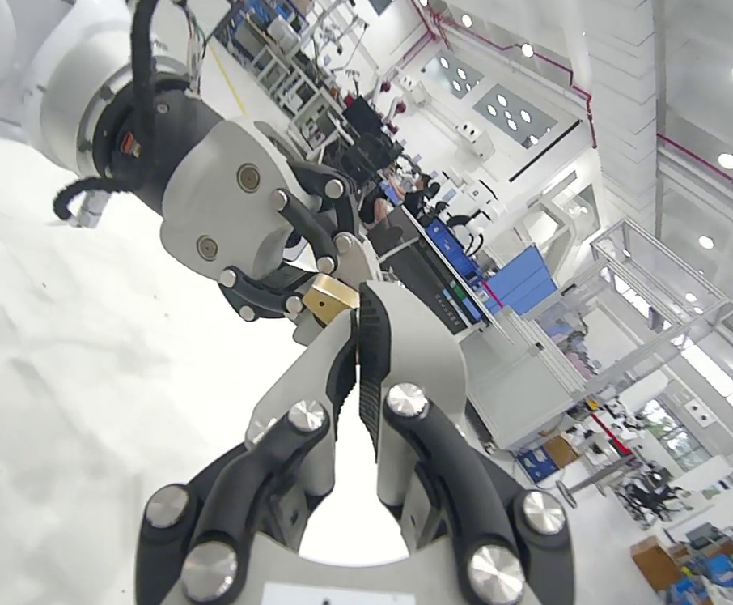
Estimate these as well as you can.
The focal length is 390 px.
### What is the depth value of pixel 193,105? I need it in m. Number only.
0.164

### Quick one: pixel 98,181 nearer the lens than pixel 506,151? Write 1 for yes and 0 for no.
1

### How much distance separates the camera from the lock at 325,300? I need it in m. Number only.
0.160

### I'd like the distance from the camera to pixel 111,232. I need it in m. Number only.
0.382

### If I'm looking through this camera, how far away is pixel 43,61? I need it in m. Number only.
0.145

